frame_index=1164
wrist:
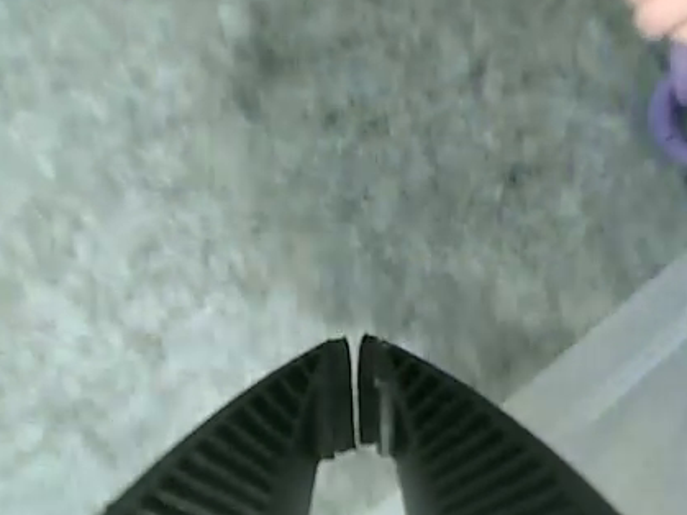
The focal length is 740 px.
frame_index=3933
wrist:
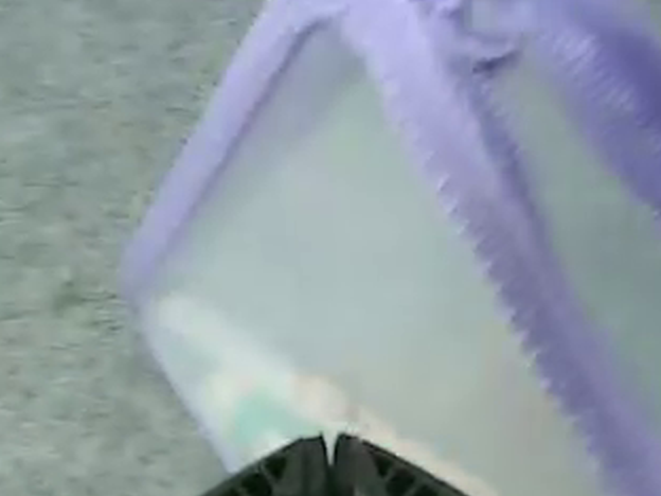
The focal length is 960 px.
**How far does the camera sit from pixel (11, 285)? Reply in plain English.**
Roughly 11 inches.

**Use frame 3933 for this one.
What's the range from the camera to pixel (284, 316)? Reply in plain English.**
I'd say 12 inches.

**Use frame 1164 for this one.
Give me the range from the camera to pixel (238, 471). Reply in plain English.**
4 inches, roughly.

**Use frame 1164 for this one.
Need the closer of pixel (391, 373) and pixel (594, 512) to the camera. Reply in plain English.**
Looks like pixel (594, 512).

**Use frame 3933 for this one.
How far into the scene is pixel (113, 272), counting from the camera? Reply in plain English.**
That's 12 inches.

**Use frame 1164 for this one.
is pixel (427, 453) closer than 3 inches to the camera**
no

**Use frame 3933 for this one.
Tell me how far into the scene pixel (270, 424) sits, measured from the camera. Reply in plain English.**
11 inches, roughly.

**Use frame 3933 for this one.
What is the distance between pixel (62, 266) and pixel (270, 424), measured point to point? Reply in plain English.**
Around 3 inches.

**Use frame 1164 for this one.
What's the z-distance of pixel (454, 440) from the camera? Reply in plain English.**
Approximately 4 inches.

